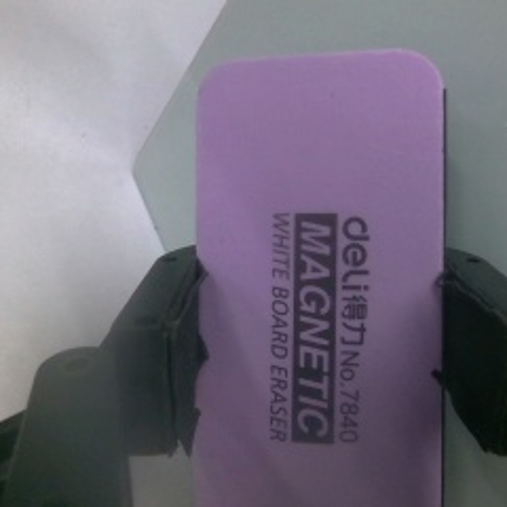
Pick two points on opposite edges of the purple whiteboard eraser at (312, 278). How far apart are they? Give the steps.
Actual span ~ 4.0 cm
Edge pixels: (207, 278), (437, 280)
Span in pixels = sqrt((437 - 207)**2 + (280 - 278)**2) = 230 px
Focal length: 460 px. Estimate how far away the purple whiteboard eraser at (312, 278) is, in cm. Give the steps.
Depth = focal length * actual span / span in pixels = 460 * 4.0 / 230 = 8.0 cm
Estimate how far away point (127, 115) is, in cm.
22.8
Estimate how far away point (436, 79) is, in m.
0.081
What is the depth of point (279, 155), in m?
0.084
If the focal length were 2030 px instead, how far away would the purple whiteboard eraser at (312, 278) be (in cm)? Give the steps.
Depth = focal length * actual span / span in pixels = 2030 * 4.0 / 230 = 35.3 cm
